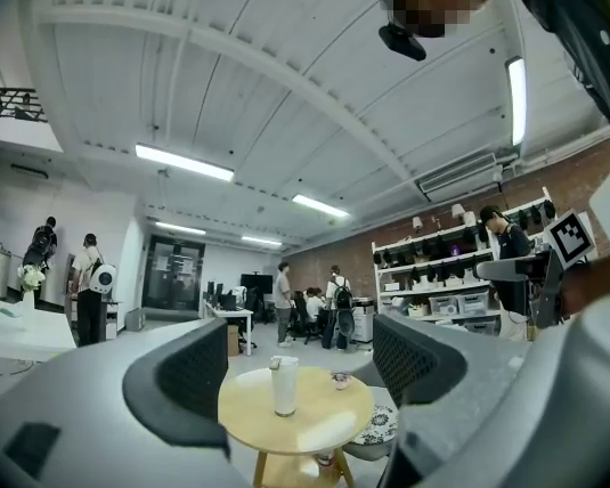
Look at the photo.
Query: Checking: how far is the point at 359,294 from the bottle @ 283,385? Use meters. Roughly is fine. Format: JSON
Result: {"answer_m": 4.1}
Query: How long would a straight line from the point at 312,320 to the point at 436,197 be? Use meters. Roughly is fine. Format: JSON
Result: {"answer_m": 3.6}
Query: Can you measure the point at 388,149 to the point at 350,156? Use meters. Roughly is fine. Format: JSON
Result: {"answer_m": 0.5}
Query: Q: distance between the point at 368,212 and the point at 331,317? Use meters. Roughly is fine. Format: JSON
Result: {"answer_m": 2.6}
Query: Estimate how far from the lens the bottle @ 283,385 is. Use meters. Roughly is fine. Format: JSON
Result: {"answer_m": 0.5}
